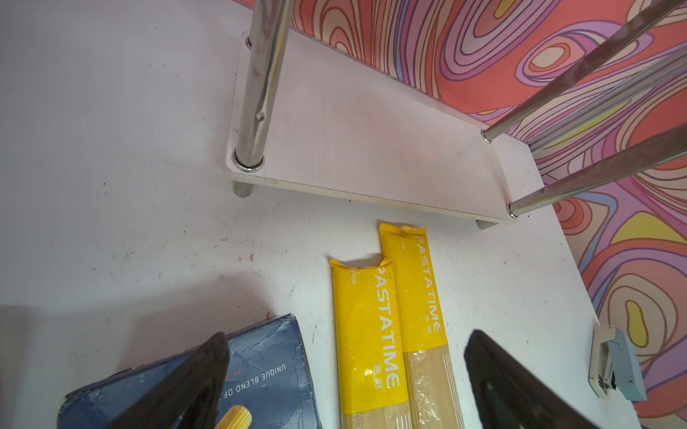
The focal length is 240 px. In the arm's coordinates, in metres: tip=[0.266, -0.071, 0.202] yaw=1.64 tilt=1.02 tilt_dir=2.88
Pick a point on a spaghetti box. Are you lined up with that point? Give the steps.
Spaghetti box: at (268, 385)
Spot straight below the gripper: (273, 345)
Gap right in the picture: about 0.000 m
Gap up in the picture: about -0.024 m
Picture right, in the arm's axes = (cos(yaw), sin(yaw)) = (cos(1.64), sin(1.64)) = (-0.069, 0.998)
Picture up, in the arm's axes = (-sin(yaw), cos(yaw)) = (-0.998, -0.069)
Move = gap right * picture right + gap up * picture up = 0.000 * (-0.069, 0.998) + (-0.024) * (-0.998, -0.069) = (0.024, 0.002) m
Goal = tip + move = (0.266, -0.071) + (0.024, 0.002) = (0.290, -0.069) m
Distance to move = sqrt(0.024^2 + 0.002^2) = 0.024 m
Lined up (within 0.02 m)? 0.024 >= 0.02, so no
